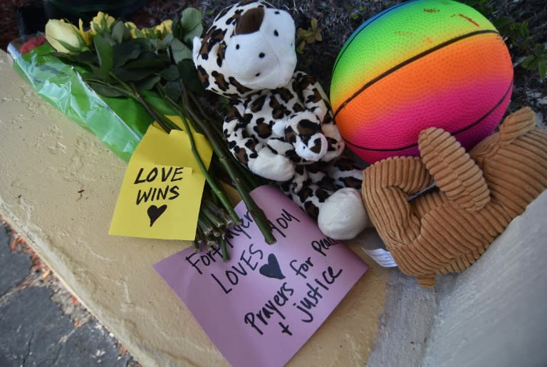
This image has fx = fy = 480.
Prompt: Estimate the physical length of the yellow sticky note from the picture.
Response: 14.0 centimetres.

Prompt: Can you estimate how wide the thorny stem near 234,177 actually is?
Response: 0.7 centimetres.

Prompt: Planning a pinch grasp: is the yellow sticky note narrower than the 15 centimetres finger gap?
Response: Yes.

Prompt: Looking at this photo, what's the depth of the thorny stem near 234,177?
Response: 57.6 centimetres.

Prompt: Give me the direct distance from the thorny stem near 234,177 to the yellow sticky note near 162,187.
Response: 9.2 centimetres.

